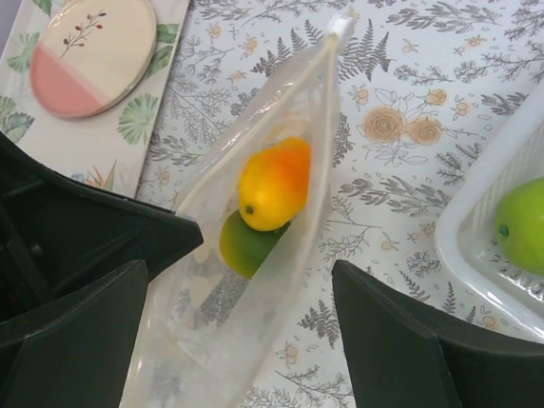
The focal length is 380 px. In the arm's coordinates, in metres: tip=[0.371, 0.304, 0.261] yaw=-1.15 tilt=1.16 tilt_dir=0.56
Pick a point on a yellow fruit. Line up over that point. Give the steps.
Yellow fruit: at (274, 182)
Going straight down, the gripper lands at: (319, 301)
Gap right in the picture ≈ -0.016 m
Gap up in the picture ≈ 0.088 m
Picture right, in the arm's axes = (cos(yaw), sin(yaw)) = (cos(-1.15), sin(-1.15)) = (0.408, -0.913)
Picture up, in the arm's axes = (-sin(yaw), cos(yaw)) = (0.913, 0.408)
Move = gap right · picture right + gap up · picture up = -0.016 · (0.408, -0.913) + 0.088 · (0.913, 0.408) = (0.074, 0.051) m
Target = tip + move = (0.371, 0.304) + (0.074, 0.051) = (0.445, 0.355) m
Distance to move = √(0.074² + 0.051²) = 0.090 m
Lined up before moving (within 0.02 m)? 0.090 ≥ 0.02, so no
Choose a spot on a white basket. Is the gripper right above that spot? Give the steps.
White basket: at (513, 160)
Going straight down, the gripper lands at: (319, 301)
Gap right in the picture ≈ 0.154 m
Gap up in the picture ≈ 0.089 m
Picture right, in the arm's axes = (cos(yaw), sin(yaw)) = (cos(-1.15), sin(-1.15)) = (0.408, -0.913)
Picture up, in the arm's axes = (-sin(yaw), cos(yaw)) = (0.913, 0.408)
Move = gap right · picture right + gap up · picture up = 0.154 · (0.408, -0.913) + 0.089 · (0.913, 0.408) = (0.144, -0.104) m
Target = tip + move = (0.371, 0.304) + (0.144, -0.104) = (0.515, 0.200) m
Distance to move = √(0.144² + (-0.104)²) = 0.178 m
Lined up (within 0.02 m)? 0.178 ≥ 0.02, so no
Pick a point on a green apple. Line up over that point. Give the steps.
Green apple: at (521, 208)
Going straight down, the gripper lands at: (319, 301)
Gap right in the picture ≈ 0.163 m
Gap up in the picture ≈ 0.061 m
Picture right, in the arm's axes = (cos(yaw), sin(yaw)) = (cos(-1.15), sin(-1.15)) = (0.408, -0.913)
Picture up, in the arm's axes = (-sin(yaw), cos(yaw)) = (0.913, 0.408)
Move = gap right · picture right + gap up · picture up = 0.163 · (0.408, -0.913) + 0.061 · (0.913, 0.408) = (0.122, -0.124) m
Target = tip + move = (0.371, 0.304) + (0.122, -0.124) = (0.493, 0.180) m
Distance to move = √(0.122² + (-0.124)²) = 0.174 m
Lined up before moving (within 0.02 m)? 0.174 ≥ 0.02, so no
